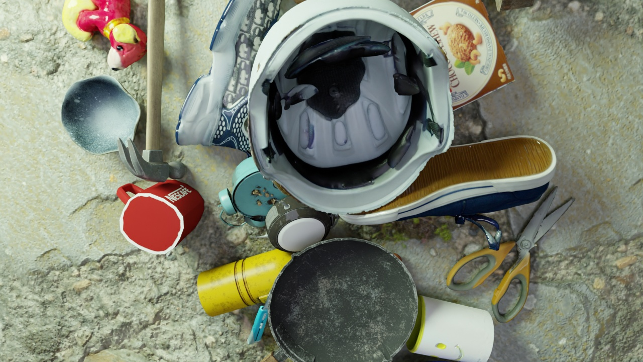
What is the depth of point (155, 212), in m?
0.615
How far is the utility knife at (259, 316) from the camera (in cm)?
68.2
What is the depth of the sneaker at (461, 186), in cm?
65.1
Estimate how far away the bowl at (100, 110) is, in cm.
65.3
